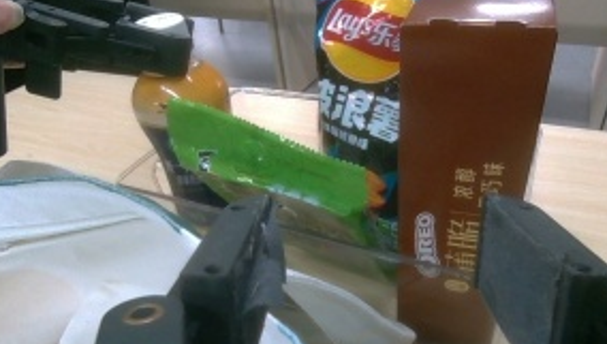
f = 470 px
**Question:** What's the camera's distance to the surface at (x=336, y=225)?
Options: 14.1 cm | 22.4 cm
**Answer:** 22.4 cm

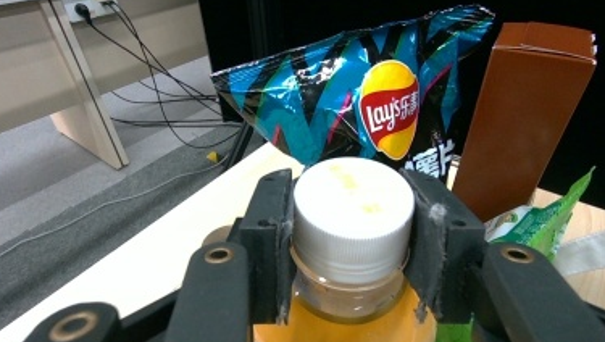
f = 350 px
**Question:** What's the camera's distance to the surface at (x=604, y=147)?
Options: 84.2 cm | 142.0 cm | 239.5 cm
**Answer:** 84.2 cm

